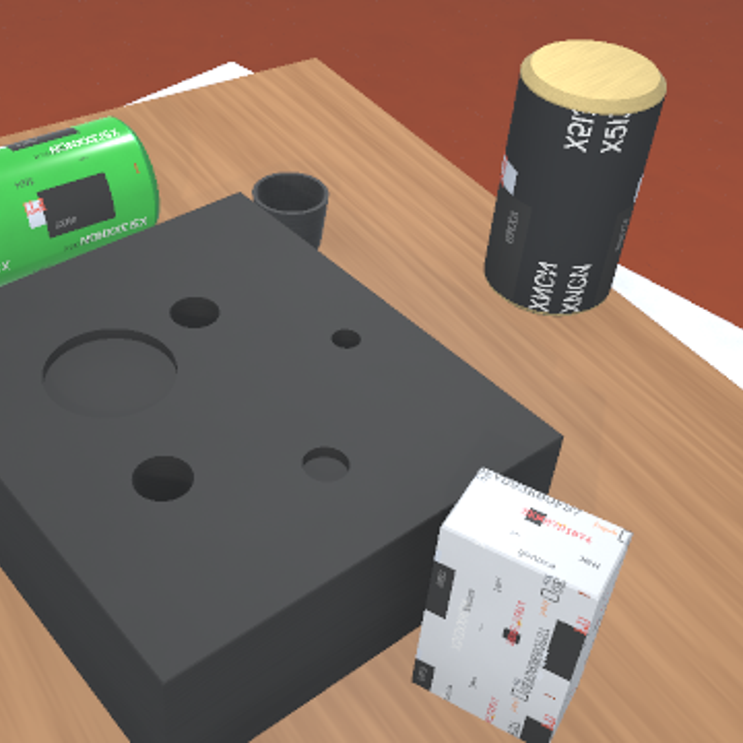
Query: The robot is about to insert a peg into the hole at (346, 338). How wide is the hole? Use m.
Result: 0.012 m
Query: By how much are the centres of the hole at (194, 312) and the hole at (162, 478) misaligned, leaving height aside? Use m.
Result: 0.094 m
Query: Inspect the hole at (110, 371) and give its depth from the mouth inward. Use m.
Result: 0.005 m
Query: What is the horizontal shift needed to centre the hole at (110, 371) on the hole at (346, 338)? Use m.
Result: 0.096 m
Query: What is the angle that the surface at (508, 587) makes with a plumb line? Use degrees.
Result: 0°
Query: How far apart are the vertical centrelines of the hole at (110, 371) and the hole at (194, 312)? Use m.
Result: 0.049 m
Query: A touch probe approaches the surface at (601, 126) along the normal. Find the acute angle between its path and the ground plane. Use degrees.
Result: 0°
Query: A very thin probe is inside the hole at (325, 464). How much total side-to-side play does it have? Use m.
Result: 0.017 m
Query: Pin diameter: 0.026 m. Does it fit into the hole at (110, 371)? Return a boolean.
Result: True
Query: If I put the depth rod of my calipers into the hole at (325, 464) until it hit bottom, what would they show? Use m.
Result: 0.005 m
